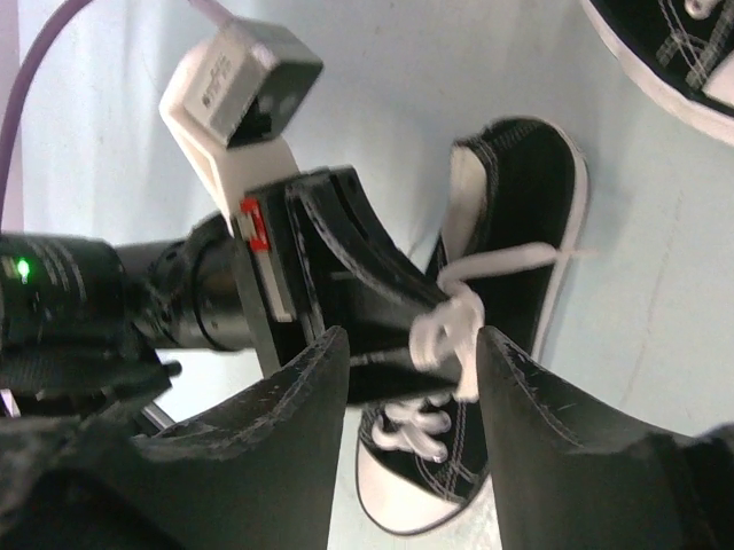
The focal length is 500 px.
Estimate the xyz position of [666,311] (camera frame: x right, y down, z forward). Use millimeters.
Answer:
(139, 17, 216)

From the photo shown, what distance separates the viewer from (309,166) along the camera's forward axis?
33.5cm

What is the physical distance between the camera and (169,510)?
0.050 m

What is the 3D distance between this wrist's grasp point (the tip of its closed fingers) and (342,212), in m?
0.075

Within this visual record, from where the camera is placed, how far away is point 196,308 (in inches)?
8.93

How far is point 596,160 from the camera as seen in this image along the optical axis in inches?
8.82

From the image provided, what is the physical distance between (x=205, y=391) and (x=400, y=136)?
0.304 meters

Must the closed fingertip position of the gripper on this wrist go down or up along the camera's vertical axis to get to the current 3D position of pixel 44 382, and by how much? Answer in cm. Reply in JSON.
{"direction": "down", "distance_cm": 2.3}

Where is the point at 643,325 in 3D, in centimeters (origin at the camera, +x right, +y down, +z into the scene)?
(13.2, 2.4, 22.4)

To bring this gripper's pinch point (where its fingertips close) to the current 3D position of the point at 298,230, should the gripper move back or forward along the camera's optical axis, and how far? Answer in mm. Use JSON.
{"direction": "forward", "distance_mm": 46}

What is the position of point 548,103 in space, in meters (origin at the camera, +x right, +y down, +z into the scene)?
(0.089, -0.084, 0.233)

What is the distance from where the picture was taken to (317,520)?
101 millimetres

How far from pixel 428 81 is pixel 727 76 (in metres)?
0.148

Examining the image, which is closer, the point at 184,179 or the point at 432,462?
the point at 432,462

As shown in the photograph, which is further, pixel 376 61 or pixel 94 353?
pixel 376 61

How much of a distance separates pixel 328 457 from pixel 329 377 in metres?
0.018

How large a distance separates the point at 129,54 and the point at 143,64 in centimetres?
2.4

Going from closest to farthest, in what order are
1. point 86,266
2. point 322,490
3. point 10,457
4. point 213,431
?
point 10,457 → point 213,431 → point 322,490 → point 86,266

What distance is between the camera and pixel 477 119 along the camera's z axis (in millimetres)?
257

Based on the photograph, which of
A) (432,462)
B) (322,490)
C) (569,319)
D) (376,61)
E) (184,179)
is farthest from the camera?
(184,179)

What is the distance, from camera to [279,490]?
76 millimetres

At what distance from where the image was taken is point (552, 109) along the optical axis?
232 mm

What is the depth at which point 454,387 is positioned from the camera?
0.693 ft

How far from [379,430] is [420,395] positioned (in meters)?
0.070

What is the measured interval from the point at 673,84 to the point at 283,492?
0.196 meters

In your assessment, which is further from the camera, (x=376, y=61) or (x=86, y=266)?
(x=376, y=61)

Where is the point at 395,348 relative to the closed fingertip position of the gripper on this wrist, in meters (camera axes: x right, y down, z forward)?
(-0.001, 0.013, 0.061)
